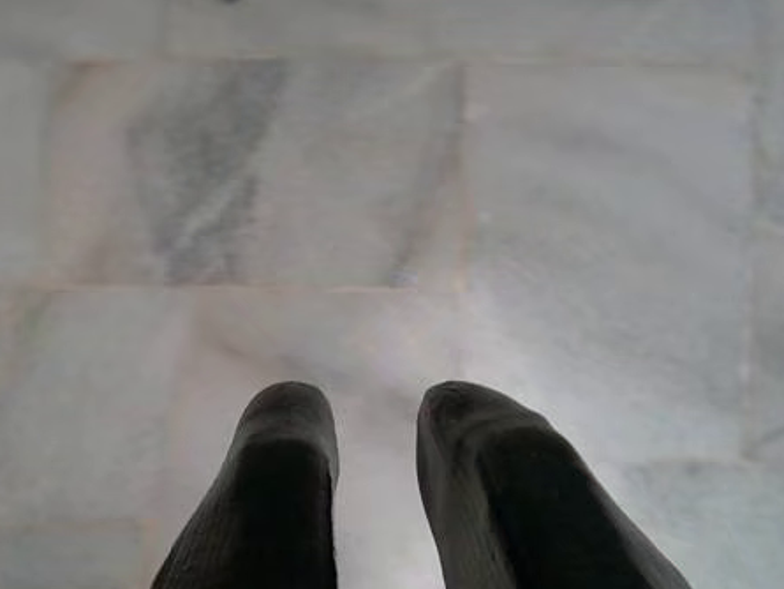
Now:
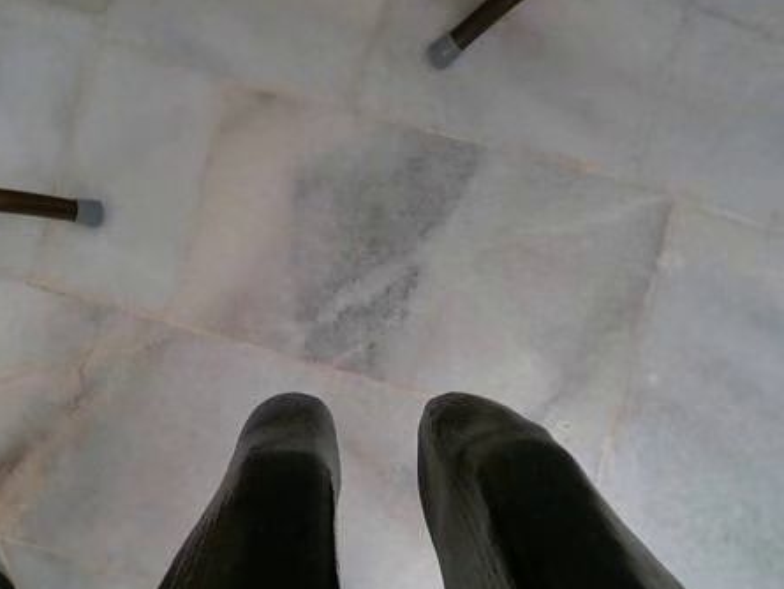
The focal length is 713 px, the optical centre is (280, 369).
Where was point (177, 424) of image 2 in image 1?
[68, 374]
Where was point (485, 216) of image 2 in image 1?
[303, 117]
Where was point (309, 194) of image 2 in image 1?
[142, 140]
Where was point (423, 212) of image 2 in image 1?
[247, 128]
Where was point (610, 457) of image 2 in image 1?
[466, 296]
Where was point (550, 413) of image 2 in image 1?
[402, 272]
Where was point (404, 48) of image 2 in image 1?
out of view
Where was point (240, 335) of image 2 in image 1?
[108, 280]
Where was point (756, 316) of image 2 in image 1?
[562, 140]
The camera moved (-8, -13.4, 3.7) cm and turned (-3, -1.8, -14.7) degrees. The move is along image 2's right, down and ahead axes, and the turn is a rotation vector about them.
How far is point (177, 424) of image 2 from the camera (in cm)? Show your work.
Match in image 1: (68, 374)
Lens distortion: small
With the camera's turn undone = (68, 374) rotated by (3, 1.8, 14.7) degrees = (102, 286)
Disparity in y = 286 − 424 = -138 px
Pixels from centre = 286 − 369 = -83 px
Depth = (focal length × move down − pixels from centre × move ahead) / disparity = (713 × (-13.4) − (-83) × 3.7) / (-138) = (-9554.2 − (-307.1)) / (-138) = -9247.1 / (-138) = 67.0 cm
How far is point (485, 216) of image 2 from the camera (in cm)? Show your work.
Match in image 1: (303, 117)
Lens distortion: small
With the camera's turn undone = (303, 117) rotated by (3, 1.8, 14.7) degrees = (395, 91)
Disparity in y = 91 − 216 = -125 px
Pixels from centre = 91 − 369 = -278 px
Depth = (focal length × move down − pixels from centre × move ahead) / disparity = (713 × (-13.4) − (-278) × 3.7) / (-125) = (-9554.2 − (-1028.6)) / (-125) = -8525.6 / (-125) = 68.2 cm
